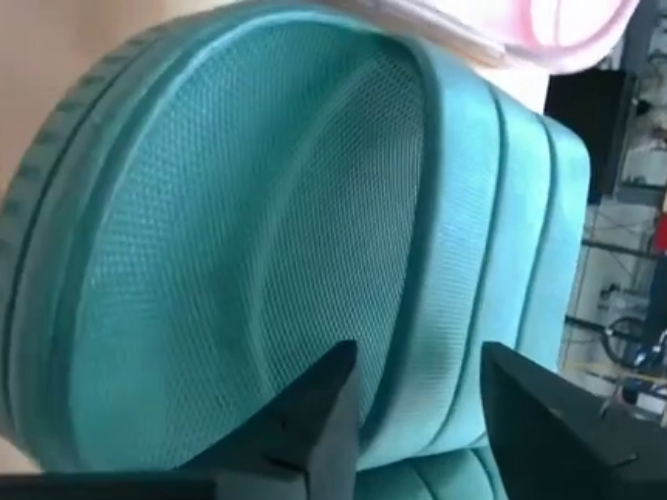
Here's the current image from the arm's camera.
> Robot, how far forward along the approach axis is the teal slide at x=248, y=231 from your fingertips?
5 millimetres or so.
> In the wrist view, how should the gripper be shifted to sit in line with the teal slide at x=248, y=231?
Adjust 39 millimetres left and 27 millimetres up.
